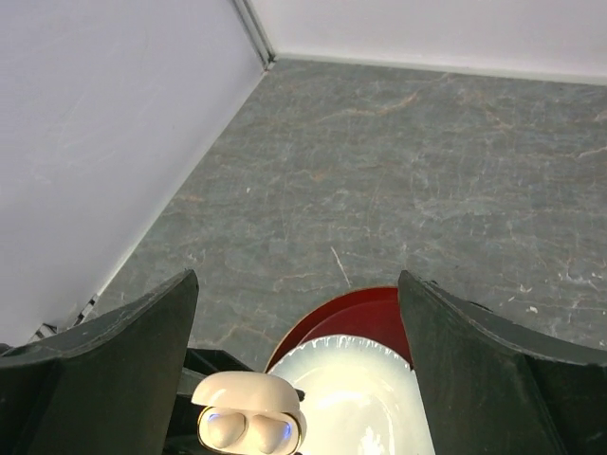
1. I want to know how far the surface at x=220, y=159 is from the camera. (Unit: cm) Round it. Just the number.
71
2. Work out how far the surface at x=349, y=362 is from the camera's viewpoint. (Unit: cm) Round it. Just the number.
41
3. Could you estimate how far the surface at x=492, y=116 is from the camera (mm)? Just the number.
549
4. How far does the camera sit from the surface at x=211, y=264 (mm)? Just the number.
591
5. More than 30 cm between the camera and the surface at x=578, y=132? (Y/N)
Y
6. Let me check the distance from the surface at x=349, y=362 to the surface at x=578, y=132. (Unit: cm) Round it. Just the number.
43
